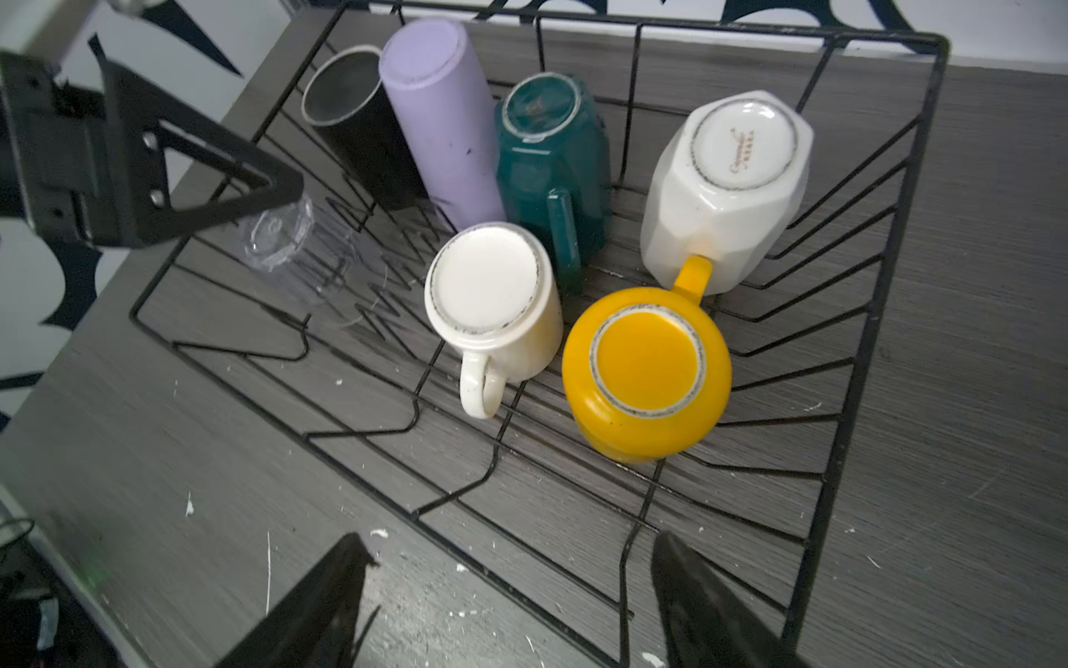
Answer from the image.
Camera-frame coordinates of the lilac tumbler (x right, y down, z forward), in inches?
[-1.9, -5.8, 8.9]
